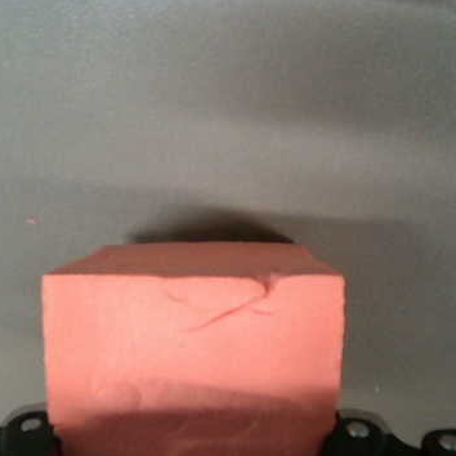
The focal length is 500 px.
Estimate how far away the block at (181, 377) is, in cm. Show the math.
Real size ≈ 6.4 cm
Edge pixels: (47, 377), (339, 377)
Apparent size = 339 - 47 = 292 px
Distance from the camera = focal length * real size / apparent size = 500 * 6.4 / 292 = 11.0 cm
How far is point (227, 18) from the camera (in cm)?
14.2
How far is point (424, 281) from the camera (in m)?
0.16
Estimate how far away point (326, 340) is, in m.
0.11
